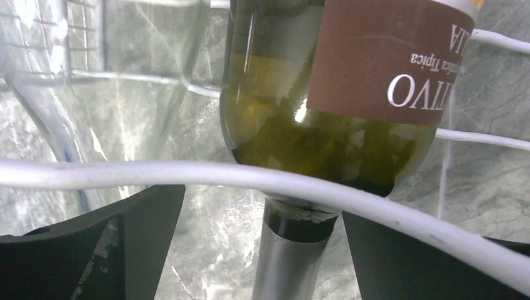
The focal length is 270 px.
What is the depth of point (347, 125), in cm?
6.8
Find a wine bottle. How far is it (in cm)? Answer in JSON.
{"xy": [325, 94], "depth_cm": 6.6}
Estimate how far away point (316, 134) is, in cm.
7.1
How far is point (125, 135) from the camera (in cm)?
17.7
